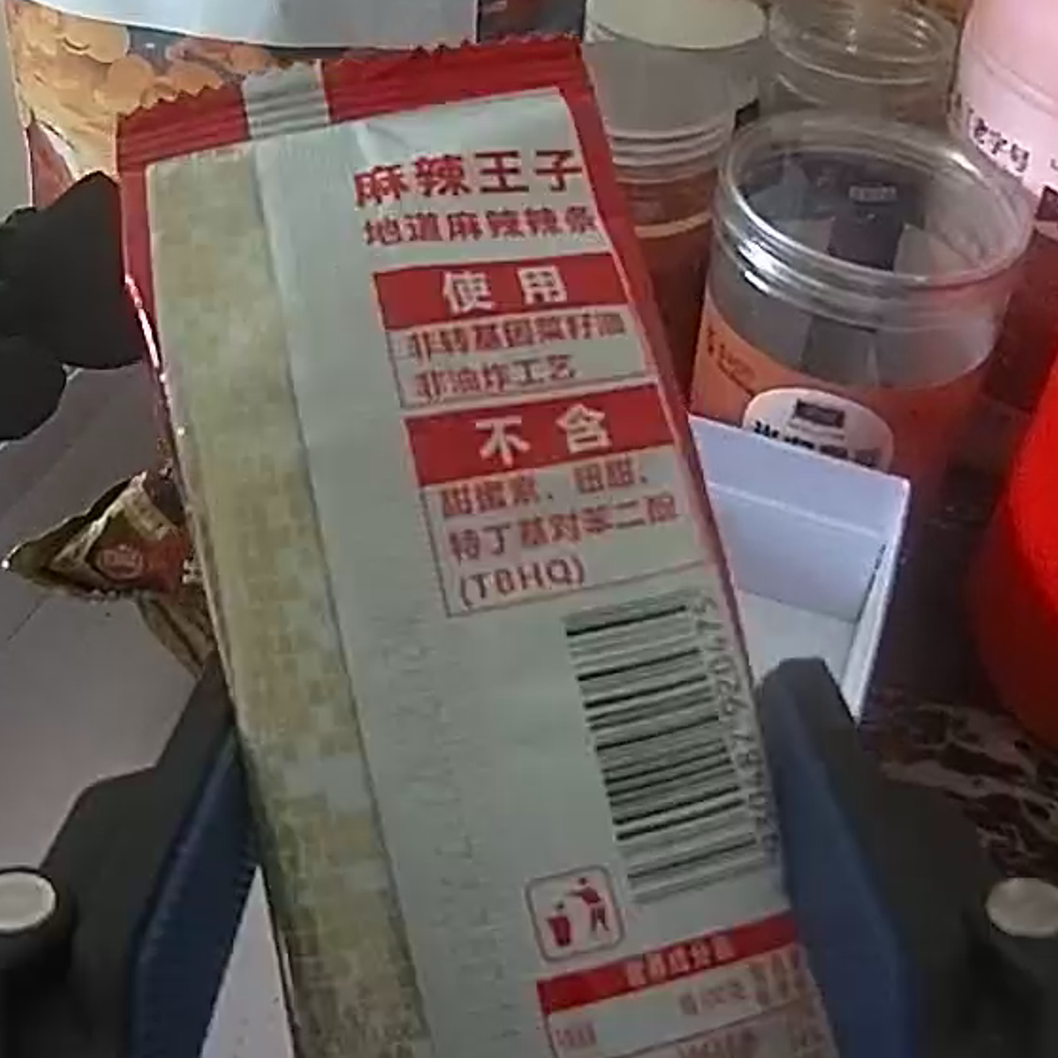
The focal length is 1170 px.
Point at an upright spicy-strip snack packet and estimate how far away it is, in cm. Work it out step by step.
Pixel: (465, 575)
Edges: (237, 723), (736, 594)
Apparent size = sqrt((736 - 237)^2 + (723 - 594)^2) = 515 px
Actual size ≈ 5.0 cm
Depth = focal length * actual size / apparent size = 1170 * 5.0 / 515 = 11.4 cm
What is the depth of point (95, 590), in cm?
26.2
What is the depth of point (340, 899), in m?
0.099
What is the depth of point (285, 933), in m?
0.099
